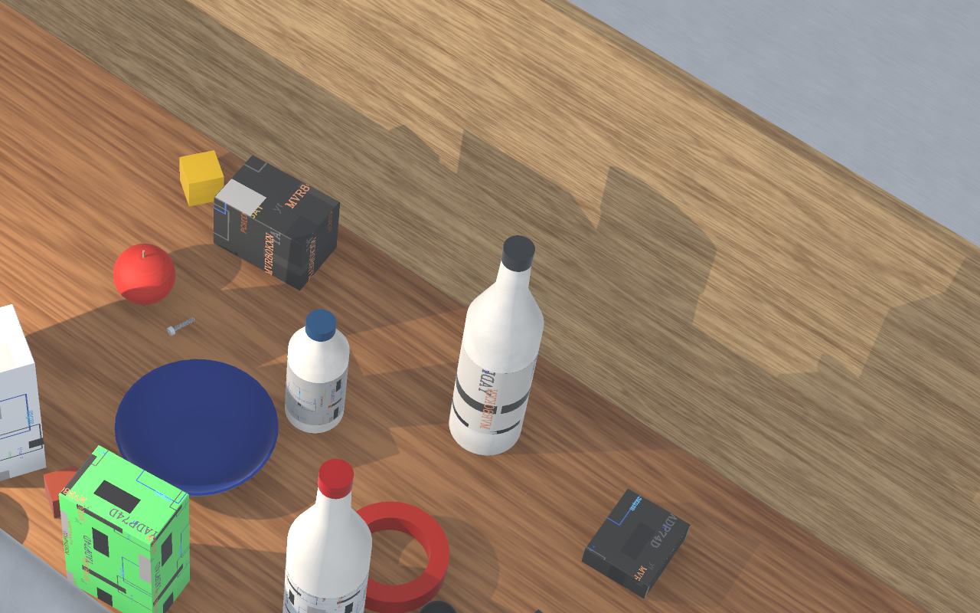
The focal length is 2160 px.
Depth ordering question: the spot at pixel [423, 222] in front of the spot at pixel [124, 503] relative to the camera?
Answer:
No
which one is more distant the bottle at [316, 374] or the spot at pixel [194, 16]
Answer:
spot at pixel [194, 16]
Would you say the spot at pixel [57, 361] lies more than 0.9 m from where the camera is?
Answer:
Yes
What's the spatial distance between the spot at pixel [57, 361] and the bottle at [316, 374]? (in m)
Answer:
0.30
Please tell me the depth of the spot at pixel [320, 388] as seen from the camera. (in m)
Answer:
2.15
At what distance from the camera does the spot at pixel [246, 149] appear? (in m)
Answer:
2.87
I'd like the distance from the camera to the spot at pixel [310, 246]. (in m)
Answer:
2.28
